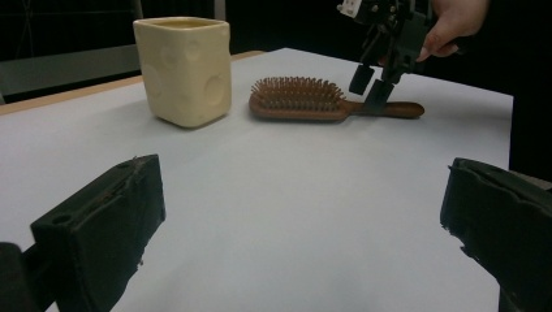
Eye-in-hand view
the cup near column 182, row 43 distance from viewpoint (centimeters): 27.6
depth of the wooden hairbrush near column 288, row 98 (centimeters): 35.1
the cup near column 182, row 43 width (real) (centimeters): 9.7
